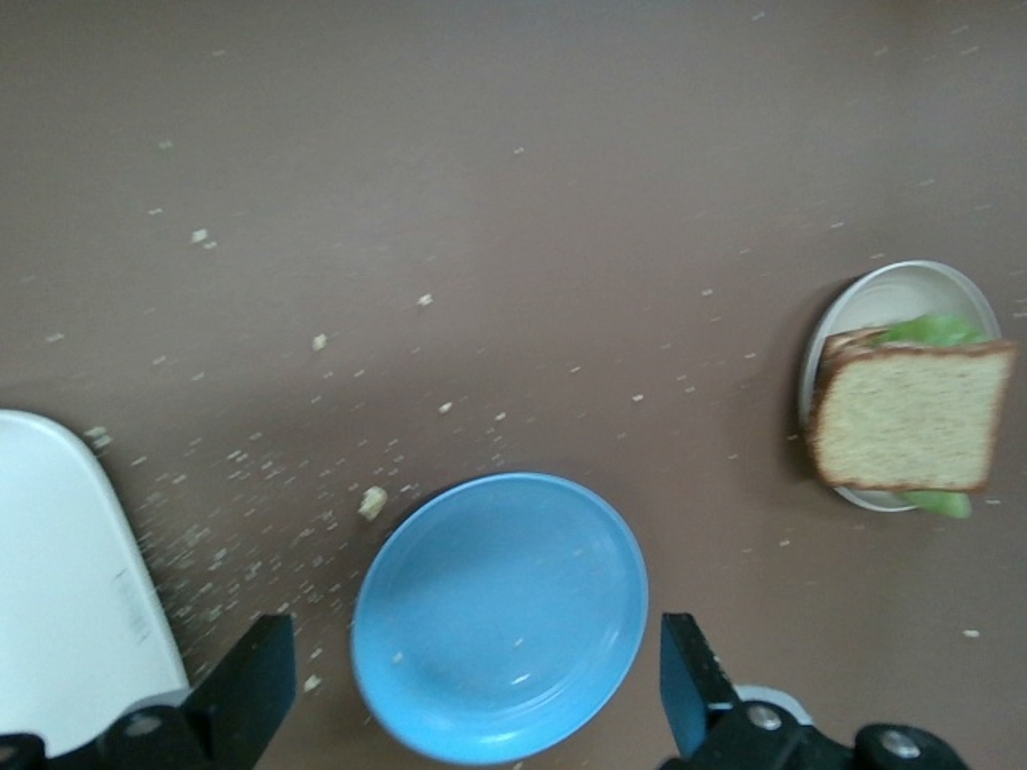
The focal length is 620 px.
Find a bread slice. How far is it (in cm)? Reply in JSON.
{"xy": [907, 413], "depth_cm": 43.8}
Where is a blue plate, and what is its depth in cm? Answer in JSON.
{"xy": [501, 616], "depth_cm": 42.1}
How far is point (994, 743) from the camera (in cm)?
59.2
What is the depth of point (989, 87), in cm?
50.3
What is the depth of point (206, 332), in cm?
35.2
